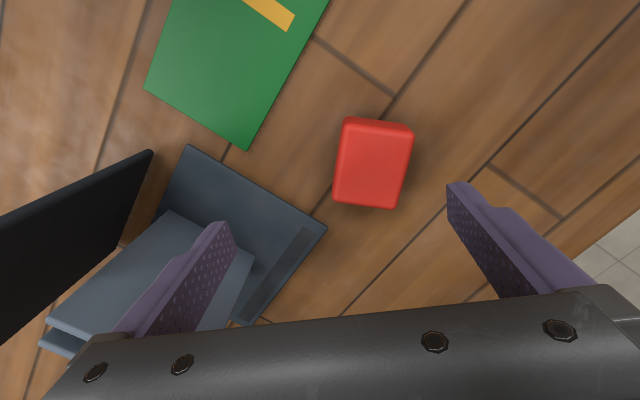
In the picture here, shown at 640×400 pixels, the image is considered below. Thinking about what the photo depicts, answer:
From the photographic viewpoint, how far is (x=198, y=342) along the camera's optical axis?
0.216 ft

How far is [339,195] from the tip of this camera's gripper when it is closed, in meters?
0.068

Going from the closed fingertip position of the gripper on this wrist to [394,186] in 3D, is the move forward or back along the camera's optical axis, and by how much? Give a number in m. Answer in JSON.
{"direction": "forward", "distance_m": 0.060}

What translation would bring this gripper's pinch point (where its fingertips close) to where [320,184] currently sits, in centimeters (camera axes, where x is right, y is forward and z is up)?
(-0.7, 10.1, 2.3)

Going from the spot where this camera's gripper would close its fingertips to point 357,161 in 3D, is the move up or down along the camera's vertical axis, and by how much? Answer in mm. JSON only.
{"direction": "up", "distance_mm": 37}

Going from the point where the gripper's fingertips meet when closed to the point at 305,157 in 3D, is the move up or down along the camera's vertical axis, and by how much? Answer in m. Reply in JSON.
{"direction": "up", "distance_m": 0.045}

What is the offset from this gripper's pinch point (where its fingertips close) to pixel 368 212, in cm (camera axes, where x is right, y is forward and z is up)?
(3.6, 10.9, -0.1)

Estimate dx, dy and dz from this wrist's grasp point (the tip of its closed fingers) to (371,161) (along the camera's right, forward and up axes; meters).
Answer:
(0.029, 0.053, 0.037)

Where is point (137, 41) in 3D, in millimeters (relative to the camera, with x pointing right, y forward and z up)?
(-132, 214, 115)

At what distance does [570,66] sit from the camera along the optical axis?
20.4cm

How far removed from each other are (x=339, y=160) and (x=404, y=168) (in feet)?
0.150

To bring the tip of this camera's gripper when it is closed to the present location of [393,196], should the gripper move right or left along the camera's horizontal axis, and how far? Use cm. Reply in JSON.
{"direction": "right", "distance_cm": 4.6}

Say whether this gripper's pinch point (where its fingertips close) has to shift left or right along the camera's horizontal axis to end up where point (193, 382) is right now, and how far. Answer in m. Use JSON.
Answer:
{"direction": "left", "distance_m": 0.031}

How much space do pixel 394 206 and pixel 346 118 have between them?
7.4cm

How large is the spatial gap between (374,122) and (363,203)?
0.059 meters

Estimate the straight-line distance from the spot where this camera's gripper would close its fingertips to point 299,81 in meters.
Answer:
0.120

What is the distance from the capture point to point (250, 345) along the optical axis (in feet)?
0.203

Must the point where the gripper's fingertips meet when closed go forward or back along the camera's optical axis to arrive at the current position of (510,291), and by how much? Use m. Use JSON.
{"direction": "back", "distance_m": 0.063}

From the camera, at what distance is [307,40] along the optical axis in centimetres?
20.5

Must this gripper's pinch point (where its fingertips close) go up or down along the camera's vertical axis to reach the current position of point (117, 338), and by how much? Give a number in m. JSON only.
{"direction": "down", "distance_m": 0.030}
